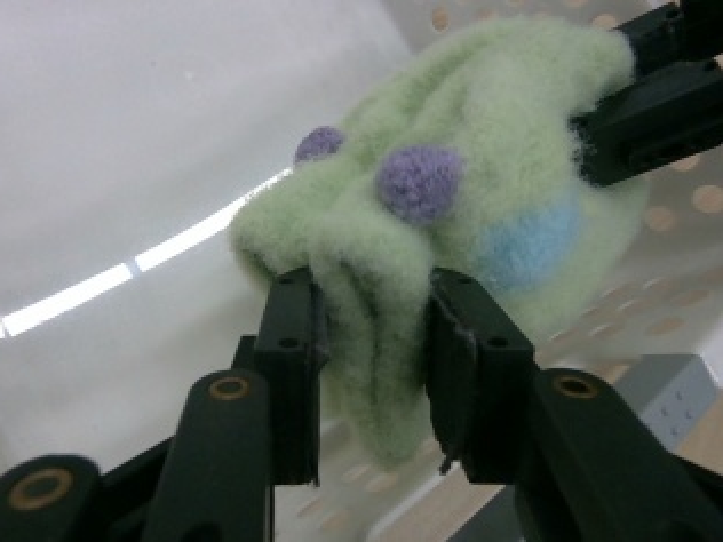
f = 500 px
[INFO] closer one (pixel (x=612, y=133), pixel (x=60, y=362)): Pixel (x=612, y=133)
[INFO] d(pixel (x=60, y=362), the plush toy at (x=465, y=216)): 11.6 centimeters
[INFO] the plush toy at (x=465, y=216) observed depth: 9.3 centimeters
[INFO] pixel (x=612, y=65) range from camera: 11.5 centimeters
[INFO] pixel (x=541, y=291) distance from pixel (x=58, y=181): 13.9 centimeters
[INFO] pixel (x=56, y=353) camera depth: 13.3 centimeters
